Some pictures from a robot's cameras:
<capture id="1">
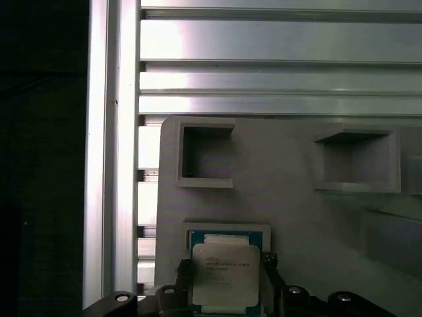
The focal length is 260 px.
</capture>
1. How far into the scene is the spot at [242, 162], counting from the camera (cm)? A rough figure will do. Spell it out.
eighteen centimetres
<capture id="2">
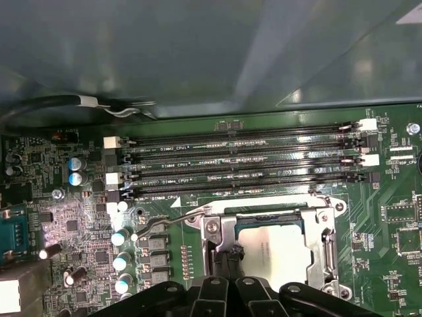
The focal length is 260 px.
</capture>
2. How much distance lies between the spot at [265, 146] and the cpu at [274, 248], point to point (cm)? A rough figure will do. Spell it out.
six centimetres
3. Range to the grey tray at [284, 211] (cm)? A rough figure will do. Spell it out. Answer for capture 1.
eighteen centimetres
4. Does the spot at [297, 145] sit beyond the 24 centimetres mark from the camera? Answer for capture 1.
no
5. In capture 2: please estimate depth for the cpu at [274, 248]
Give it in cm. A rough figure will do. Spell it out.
sixteen centimetres
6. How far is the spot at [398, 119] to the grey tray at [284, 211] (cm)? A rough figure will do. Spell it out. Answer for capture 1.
eleven centimetres
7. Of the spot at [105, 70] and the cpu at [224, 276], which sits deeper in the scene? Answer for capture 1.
the spot at [105, 70]
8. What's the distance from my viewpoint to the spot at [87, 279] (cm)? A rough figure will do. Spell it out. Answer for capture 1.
eighteen centimetres
